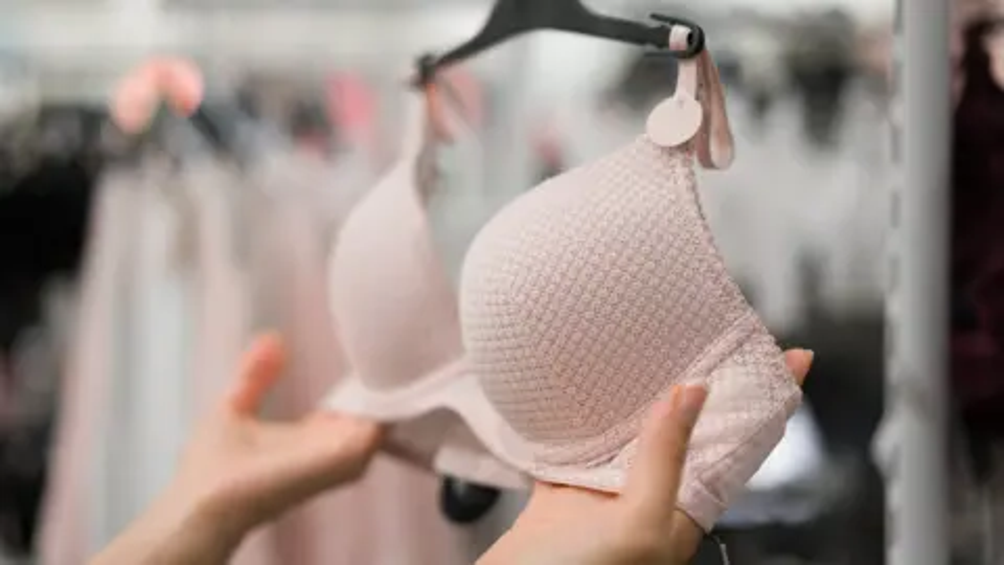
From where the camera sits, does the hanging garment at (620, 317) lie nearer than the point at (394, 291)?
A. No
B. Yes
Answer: B
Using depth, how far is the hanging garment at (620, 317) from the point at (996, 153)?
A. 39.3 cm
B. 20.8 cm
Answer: A
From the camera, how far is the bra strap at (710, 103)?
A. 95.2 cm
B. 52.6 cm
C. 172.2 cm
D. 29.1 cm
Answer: A
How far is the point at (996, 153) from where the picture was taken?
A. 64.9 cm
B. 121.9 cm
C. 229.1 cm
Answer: B
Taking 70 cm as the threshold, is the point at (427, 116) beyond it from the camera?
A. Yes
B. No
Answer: A
